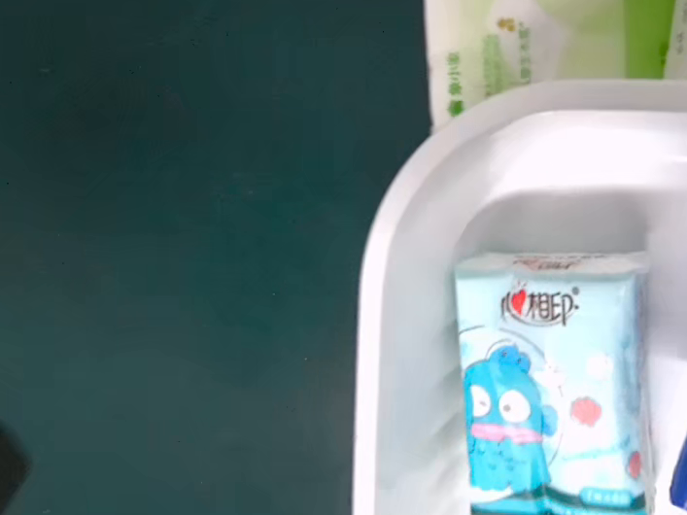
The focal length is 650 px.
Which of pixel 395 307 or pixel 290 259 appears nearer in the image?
pixel 395 307

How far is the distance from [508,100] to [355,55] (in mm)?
94

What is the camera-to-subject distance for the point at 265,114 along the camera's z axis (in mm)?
240

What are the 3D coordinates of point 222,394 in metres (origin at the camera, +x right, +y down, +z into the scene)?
(-0.045, 0.050, 0.268)

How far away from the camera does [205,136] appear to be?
0.252 meters

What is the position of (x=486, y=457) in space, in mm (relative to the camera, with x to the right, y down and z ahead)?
(42, 53, 183)

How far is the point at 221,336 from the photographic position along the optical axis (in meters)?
0.264

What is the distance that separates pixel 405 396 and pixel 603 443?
0.178 ft

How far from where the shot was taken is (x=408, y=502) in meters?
0.186

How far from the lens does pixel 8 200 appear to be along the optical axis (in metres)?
0.301

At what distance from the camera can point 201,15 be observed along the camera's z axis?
0.245 m

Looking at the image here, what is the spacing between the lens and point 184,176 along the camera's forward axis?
0.850 feet

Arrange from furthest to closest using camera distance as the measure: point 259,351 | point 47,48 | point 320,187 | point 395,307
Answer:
point 47,48
point 259,351
point 320,187
point 395,307

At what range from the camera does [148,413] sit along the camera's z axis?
0.939 ft

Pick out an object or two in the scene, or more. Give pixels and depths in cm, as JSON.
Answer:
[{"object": "light blue soft tissue pack", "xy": [553, 392], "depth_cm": 17.0}]

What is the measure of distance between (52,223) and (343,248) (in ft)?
0.434

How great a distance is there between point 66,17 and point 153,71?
1.75 inches

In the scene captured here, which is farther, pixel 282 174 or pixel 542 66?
pixel 282 174
